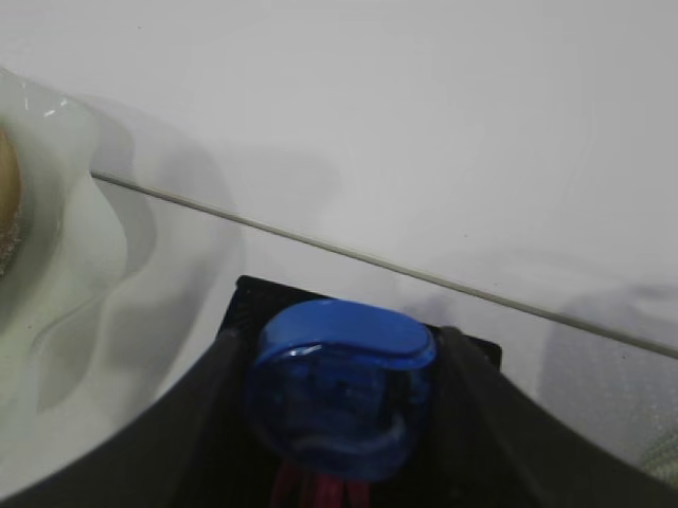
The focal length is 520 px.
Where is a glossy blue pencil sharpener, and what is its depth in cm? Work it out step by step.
Pixel: (342, 387)
Edges: (247, 369), (428, 408)
Size in the image = √((428 − 247)² + (408 − 369)²) = 185 px
Real size ≈ 3.7 cm
Distance = focal length × real size ÷ size in the image = 520 × 3.7 ÷ 185 = 10.4 cm
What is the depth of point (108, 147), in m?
0.297
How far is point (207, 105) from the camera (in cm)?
31.4
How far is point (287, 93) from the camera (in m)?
0.321
